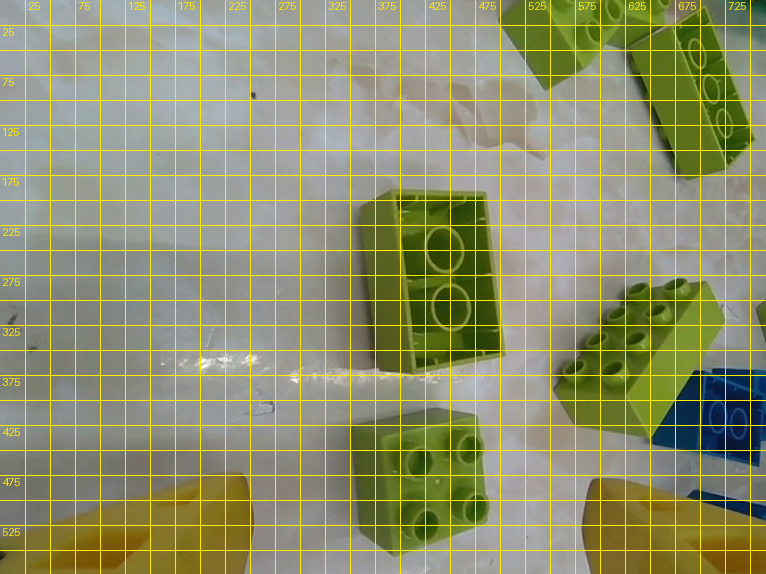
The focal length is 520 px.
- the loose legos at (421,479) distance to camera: 13.2cm
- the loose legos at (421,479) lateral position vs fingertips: 0.1cm to the right
